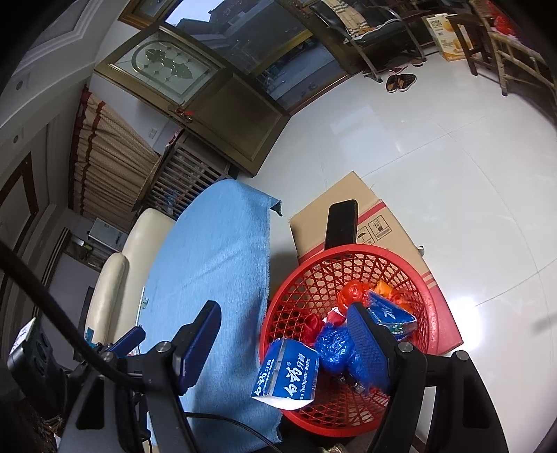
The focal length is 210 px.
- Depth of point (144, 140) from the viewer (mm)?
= 2366
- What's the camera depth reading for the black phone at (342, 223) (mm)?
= 494
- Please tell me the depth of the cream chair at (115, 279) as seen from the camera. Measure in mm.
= 805
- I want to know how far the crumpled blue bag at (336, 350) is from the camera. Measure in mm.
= 258
